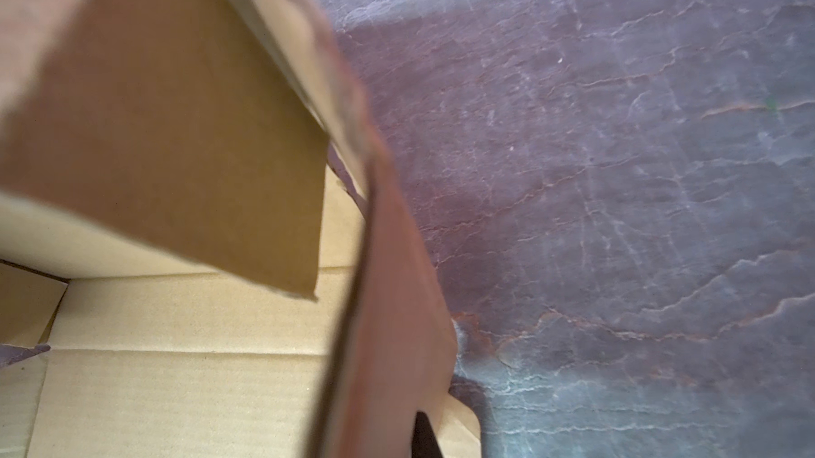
Question: How much does the wrist need to advance for the fingertips to be even with the box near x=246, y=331?
A. 91 millimeters
B. 51 millimeters
C. 162 millimeters
Answer: A. 91 millimeters

Question: is the gripper right of the box
A. Yes
B. No
Answer: A. Yes

